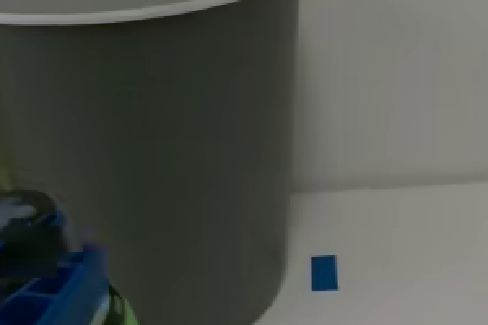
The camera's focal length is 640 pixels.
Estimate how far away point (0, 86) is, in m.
0.312
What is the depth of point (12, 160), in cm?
34.7
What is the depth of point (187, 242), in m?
0.360
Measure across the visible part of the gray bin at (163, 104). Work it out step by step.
Real span ≈ 16.1 cm
Edges: (0, 144), (290, 144)
Apparent span = 290 − 0 = 290 px
